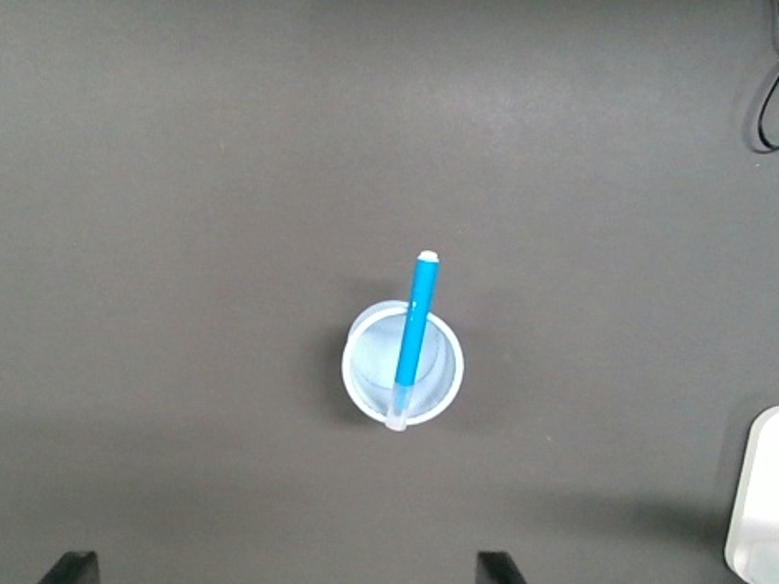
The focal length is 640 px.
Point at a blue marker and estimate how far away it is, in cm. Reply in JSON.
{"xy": [425, 274], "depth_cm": 44.6}
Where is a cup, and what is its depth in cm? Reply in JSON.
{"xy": [436, 374], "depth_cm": 53.5}
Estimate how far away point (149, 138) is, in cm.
55.7
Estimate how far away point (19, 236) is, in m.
0.577
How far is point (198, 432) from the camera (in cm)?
60.2
